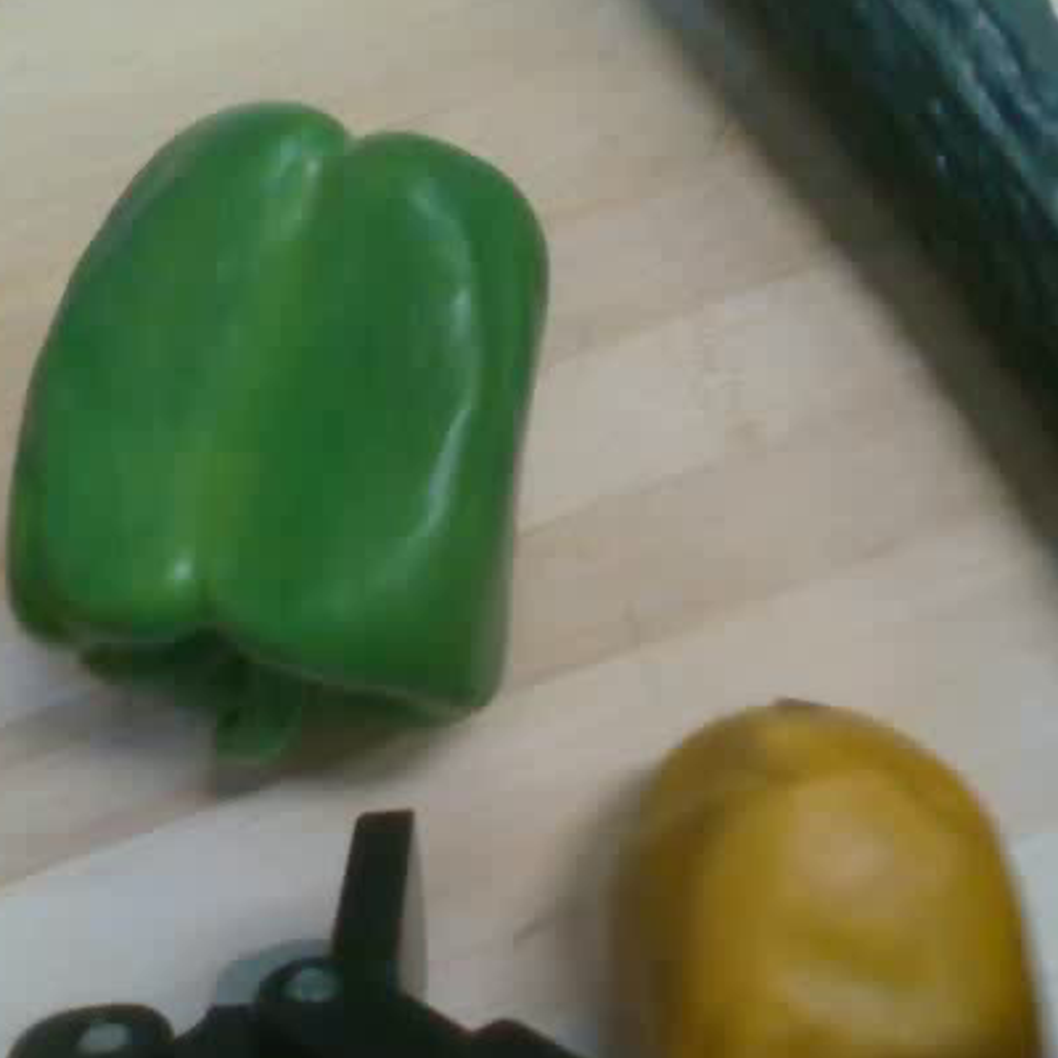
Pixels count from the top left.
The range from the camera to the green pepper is 20 cm.
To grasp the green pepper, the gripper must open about 6 cm.
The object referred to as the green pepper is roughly 9 cm long.
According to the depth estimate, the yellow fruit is 18 cm from the camera.
